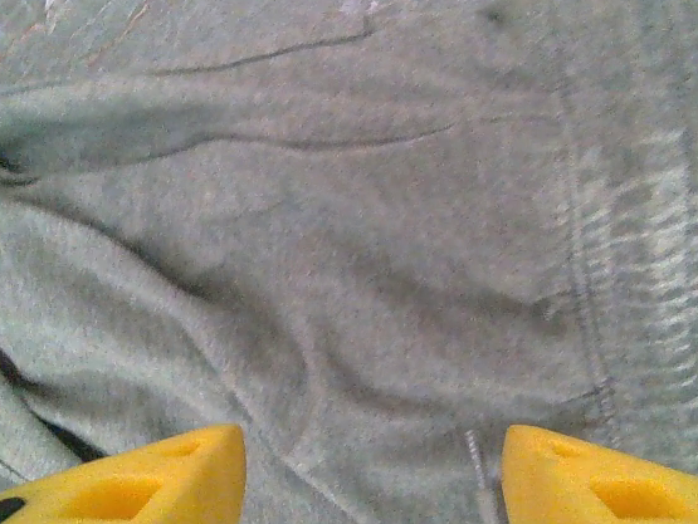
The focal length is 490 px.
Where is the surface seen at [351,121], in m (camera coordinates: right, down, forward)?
(0.001, -0.050, 0.175)

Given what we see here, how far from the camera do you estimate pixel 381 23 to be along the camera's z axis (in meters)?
0.177

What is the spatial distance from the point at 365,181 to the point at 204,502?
0.124 m

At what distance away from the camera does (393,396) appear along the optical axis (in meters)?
0.176

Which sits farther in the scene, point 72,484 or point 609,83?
point 609,83

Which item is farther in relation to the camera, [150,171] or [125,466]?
[150,171]

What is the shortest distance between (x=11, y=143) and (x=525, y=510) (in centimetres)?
24.1

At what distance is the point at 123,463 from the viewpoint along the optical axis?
0.075 metres

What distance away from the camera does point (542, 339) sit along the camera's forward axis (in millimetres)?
164

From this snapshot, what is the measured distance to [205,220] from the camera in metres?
0.199

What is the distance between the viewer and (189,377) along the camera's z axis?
20.1 cm

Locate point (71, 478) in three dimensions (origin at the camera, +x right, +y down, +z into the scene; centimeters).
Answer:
(-4.0, 3.1, 7.1)

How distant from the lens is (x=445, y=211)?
16.9 cm

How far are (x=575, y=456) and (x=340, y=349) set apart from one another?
0.112 metres

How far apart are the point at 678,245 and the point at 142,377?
20.7 cm

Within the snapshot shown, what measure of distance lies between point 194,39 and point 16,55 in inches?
3.43

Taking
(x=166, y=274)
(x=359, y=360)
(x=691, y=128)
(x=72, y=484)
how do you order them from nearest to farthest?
(x=72, y=484), (x=691, y=128), (x=359, y=360), (x=166, y=274)

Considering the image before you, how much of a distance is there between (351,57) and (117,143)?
10.6 centimetres

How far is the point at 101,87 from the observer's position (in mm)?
201

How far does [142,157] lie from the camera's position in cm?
21.0

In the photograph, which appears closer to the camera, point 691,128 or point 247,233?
point 691,128

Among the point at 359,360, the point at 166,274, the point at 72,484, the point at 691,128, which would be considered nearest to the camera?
the point at 72,484

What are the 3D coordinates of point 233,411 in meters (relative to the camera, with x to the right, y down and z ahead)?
(-0.047, 0.061, 0.201)
